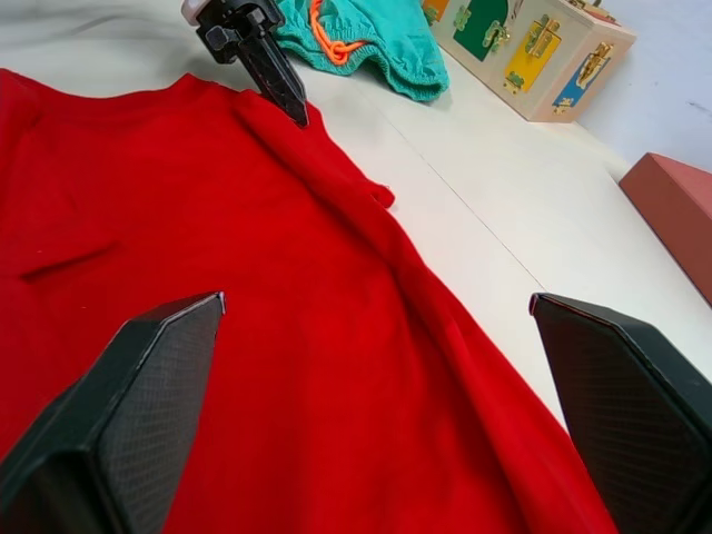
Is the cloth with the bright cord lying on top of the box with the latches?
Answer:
No, it is lying on the white surface beside the box.
Please compare the spot at (x=408, y=132) and the spot at (x=230, y=41) and say which is nearer to the camera.
Answer:
The spot at (x=230, y=41)
Range to the spot at (x=350, y=468)?
Answer:
18.6cm
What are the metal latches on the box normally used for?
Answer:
Fastening things shut
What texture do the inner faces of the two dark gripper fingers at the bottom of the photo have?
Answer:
Fine ridges
Quick one: depth of the orange-coral drawstring at (x=330, y=49)?
Answer:
46.5cm
Checking: how far is the spot at (x=304, y=138) from my camera right now?
Answer:
33.2cm
